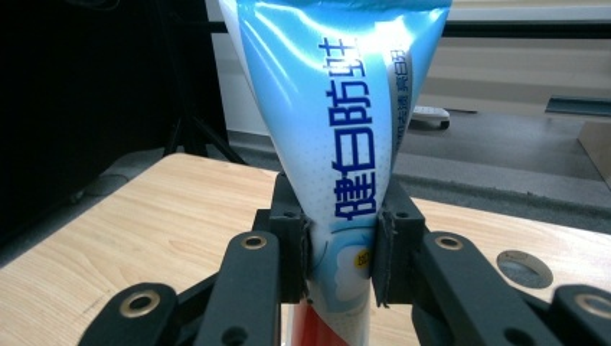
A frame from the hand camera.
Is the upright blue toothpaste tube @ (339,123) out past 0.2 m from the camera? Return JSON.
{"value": false}
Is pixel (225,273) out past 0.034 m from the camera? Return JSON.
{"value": true}
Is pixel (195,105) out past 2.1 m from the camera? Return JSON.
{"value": false}
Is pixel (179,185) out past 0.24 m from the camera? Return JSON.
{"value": true}
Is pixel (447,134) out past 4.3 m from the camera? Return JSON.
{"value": false}
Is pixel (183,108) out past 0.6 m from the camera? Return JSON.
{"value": true}
